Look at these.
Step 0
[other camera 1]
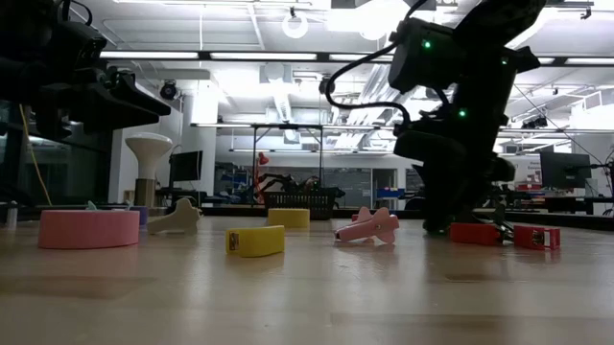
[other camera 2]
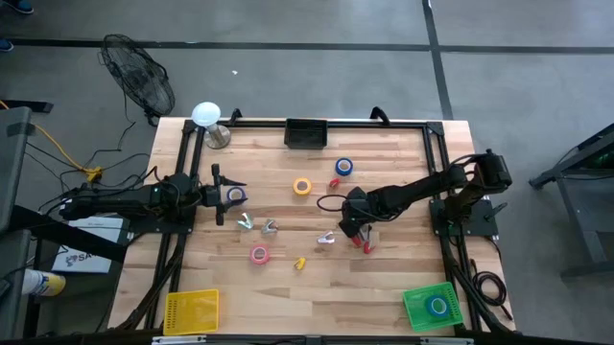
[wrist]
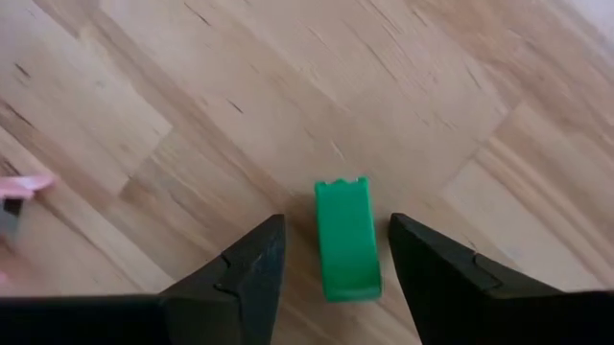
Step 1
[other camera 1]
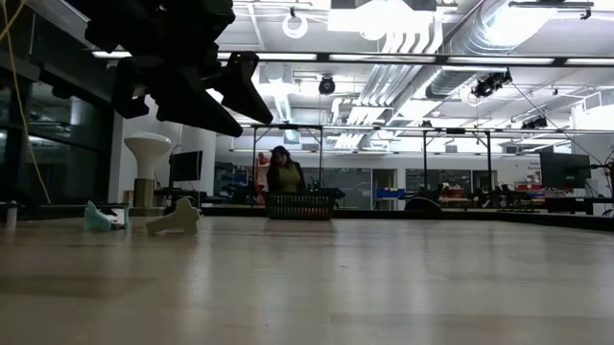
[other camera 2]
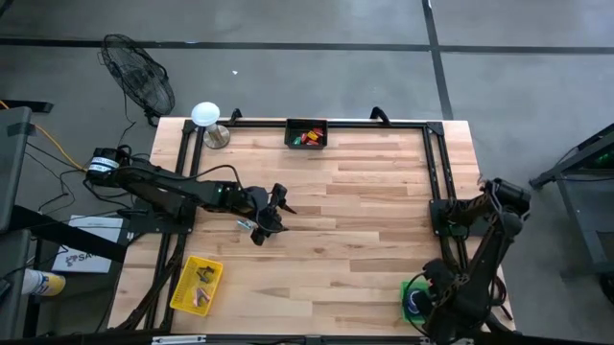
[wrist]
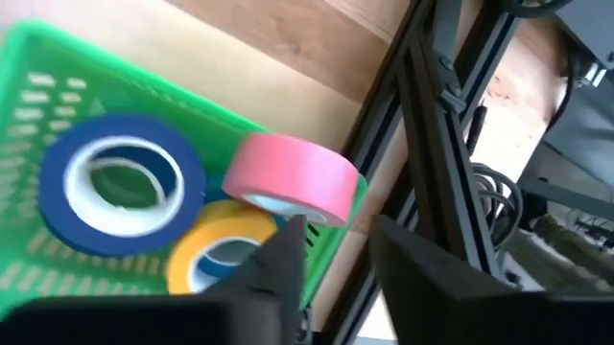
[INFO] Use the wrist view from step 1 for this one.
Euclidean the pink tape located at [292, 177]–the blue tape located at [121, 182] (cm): 10.5
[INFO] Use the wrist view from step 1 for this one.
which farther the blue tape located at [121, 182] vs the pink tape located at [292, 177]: blue tape
